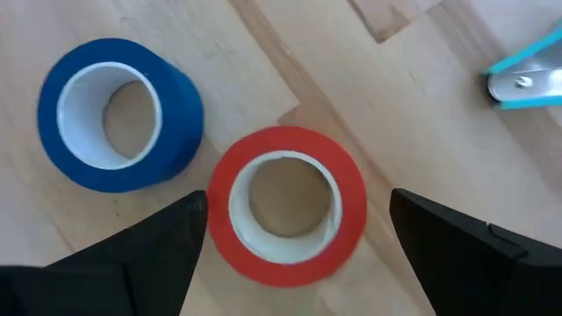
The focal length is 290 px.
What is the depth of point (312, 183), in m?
0.133
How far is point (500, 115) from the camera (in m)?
0.127
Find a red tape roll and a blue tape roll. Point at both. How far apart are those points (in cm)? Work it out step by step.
Red tape roll: at (279, 262), depth ≈ 11.3 cm
Blue tape roll: at (108, 62), depth ≈ 11.0 cm
Offset across the image ≈ 10.2 cm
Depth offset = 11.3 − 11.0 = 0.3 cm
Straight-line distance = √(offset across the image² + depth offset²) = √(10.2² + 0.3²) = 10.2 cm
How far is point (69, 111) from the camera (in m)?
0.115
